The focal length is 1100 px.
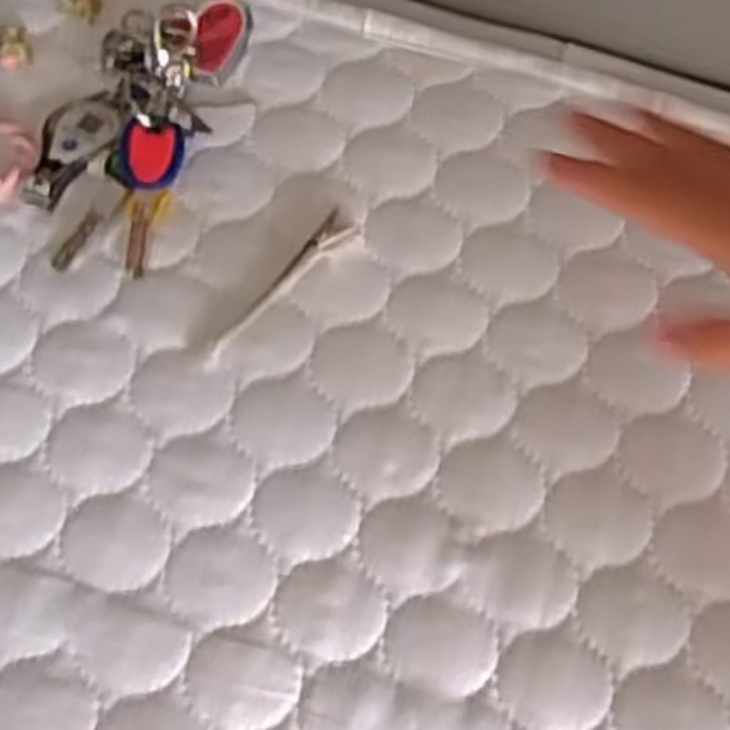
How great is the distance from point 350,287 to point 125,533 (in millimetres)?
130

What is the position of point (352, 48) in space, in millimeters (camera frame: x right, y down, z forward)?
(-6, -150, 516)

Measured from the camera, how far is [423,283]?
1.552ft

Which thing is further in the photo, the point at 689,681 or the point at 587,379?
the point at 587,379

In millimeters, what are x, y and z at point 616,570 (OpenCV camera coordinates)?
(97, 78, 423)

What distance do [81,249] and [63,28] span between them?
119 millimetres

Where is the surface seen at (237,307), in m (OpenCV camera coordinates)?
(-0.052, -0.025, 0.477)

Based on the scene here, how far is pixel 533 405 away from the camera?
44.9cm

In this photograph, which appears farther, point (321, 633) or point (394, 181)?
point (394, 181)

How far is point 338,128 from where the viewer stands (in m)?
0.504

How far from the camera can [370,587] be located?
0.431 m

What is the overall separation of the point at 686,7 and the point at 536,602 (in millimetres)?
259

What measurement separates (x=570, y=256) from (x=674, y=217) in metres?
0.147

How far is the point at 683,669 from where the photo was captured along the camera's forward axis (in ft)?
1.336

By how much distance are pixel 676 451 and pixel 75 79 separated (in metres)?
0.319

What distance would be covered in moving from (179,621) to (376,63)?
0.257 metres

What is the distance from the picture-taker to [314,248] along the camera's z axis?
1.570 feet

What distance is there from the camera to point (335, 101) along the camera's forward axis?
0.510m

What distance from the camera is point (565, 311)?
463 mm

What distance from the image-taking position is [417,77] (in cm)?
50.7

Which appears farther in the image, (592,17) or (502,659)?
(592,17)
